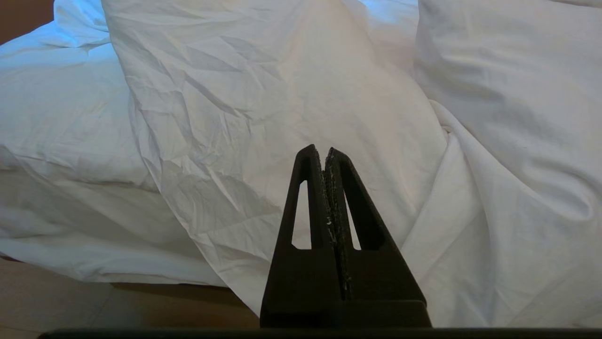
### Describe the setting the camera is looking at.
It looks like a bed covered with rumpled white sheets.

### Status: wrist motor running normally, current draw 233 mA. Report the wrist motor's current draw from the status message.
The wrist motor is drawing 233 mA.

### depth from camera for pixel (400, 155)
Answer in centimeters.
About 27.9cm

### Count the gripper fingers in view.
Two fingers.

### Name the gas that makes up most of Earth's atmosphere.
Nitrogen.

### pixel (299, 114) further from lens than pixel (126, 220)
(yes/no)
No

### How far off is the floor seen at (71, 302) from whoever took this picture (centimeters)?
About 79.2cm

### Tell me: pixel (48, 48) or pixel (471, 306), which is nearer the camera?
Pixel (471, 306)

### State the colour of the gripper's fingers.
The gripper's fingers are black.

